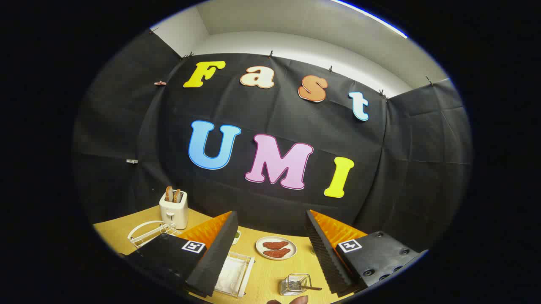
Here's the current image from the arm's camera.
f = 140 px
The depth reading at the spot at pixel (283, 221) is 0.762 meters.
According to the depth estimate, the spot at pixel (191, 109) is 0.724 meters from the camera.
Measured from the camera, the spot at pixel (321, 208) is 0.784 meters away.
